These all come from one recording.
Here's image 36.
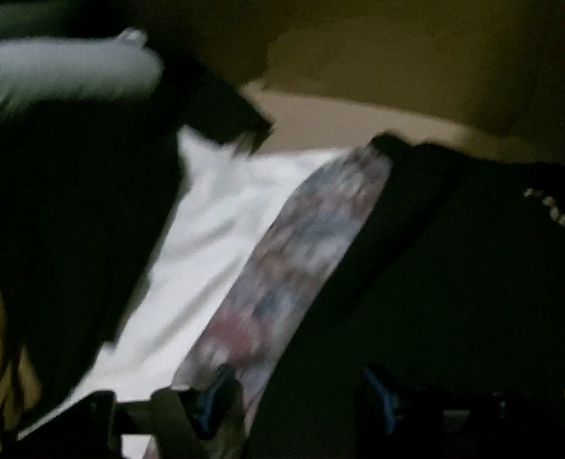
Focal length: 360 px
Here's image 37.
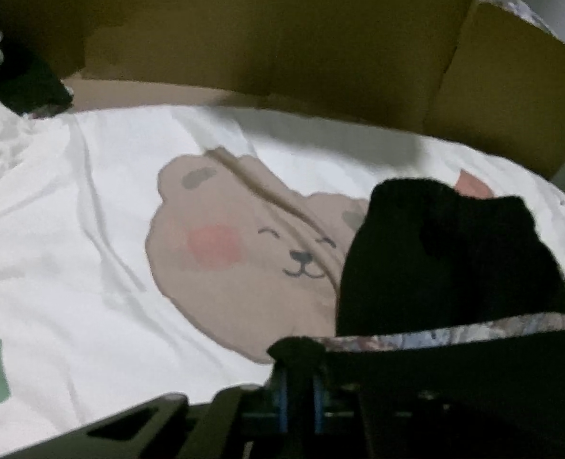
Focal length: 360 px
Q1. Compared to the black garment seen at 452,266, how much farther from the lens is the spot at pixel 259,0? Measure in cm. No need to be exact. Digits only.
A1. 15

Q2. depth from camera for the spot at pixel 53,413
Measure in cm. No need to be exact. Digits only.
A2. 15

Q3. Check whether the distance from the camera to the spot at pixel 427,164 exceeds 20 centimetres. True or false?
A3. True.

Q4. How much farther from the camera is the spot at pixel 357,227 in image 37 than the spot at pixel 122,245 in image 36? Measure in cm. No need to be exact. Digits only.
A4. 7

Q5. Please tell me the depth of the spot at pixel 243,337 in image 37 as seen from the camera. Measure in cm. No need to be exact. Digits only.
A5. 20

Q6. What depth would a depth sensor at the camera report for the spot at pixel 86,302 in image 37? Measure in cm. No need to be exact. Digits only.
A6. 20

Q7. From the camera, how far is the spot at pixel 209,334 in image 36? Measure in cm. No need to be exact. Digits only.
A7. 18

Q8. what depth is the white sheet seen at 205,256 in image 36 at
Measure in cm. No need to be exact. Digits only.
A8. 22

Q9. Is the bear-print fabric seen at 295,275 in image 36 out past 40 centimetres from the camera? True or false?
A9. False.

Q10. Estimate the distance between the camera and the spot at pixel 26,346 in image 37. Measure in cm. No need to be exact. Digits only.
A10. 17

